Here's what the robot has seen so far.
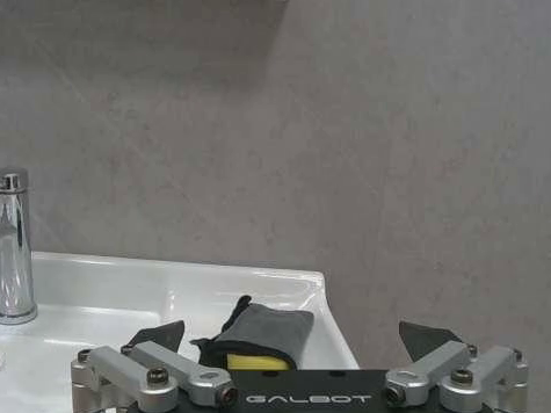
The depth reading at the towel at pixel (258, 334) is 50.1 cm.
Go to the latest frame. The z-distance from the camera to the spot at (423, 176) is 67.3 cm.
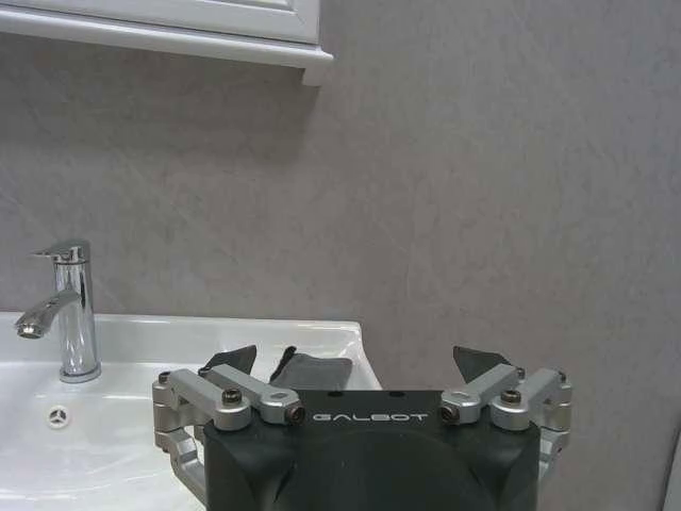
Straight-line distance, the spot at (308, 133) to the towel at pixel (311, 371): 35.3 cm.
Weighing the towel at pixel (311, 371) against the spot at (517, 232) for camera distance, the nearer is the towel at pixel (311, 371).
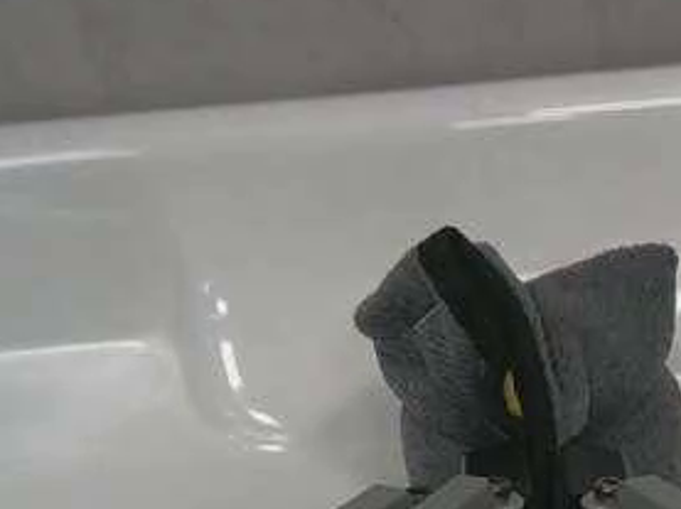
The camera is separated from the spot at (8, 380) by 32.4 cm.
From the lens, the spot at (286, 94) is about 32.0 cm away.
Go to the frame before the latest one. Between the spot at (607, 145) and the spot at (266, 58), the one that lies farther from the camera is the spot at (607, 145).
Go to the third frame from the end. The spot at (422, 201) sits 67.9 cm from the camera.
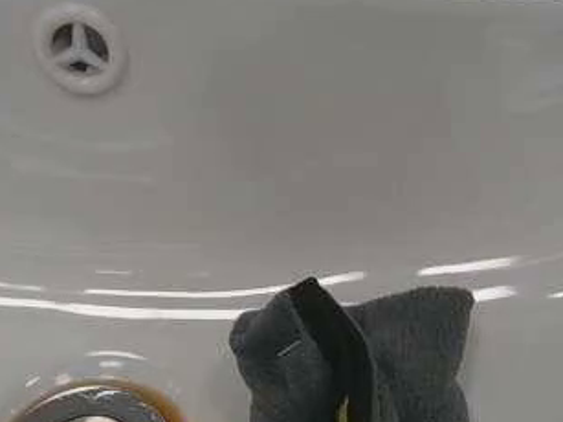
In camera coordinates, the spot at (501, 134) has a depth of 24.6 cm.
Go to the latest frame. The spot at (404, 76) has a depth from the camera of 24.3 cm.
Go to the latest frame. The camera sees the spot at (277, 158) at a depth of 26.0 cm.
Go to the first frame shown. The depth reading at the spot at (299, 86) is 63.0 cm.
